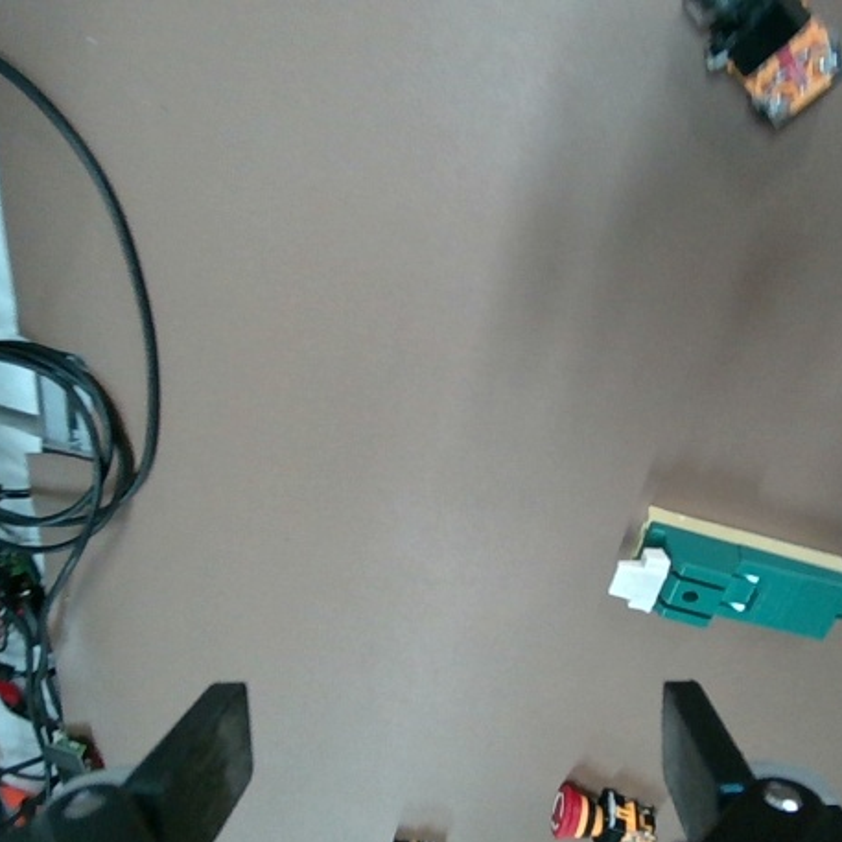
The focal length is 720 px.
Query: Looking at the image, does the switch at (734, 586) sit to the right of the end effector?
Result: Yes.
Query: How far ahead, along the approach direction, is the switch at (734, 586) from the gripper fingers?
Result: About 232 millimeters.
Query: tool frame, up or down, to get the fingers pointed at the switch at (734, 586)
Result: Down.
